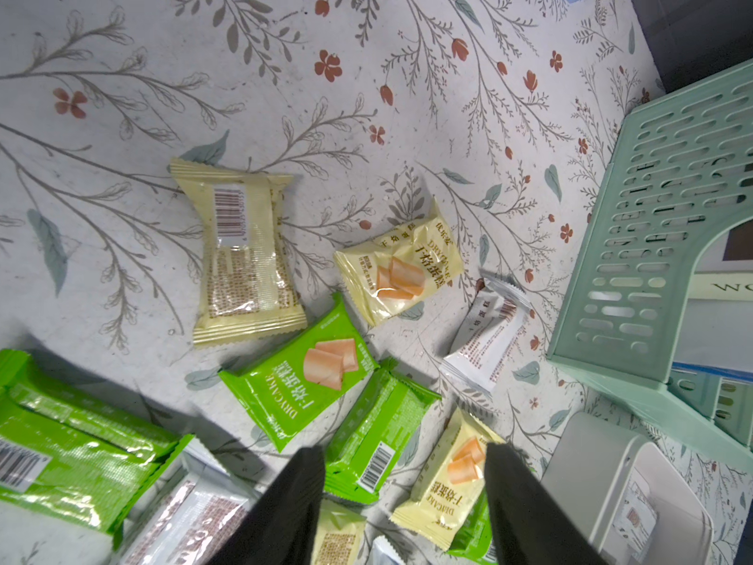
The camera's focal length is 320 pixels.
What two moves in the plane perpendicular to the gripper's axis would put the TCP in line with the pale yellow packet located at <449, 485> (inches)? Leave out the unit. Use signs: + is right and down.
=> 1.3, 5.0
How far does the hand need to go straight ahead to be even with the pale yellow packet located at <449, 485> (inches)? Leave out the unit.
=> 2.9
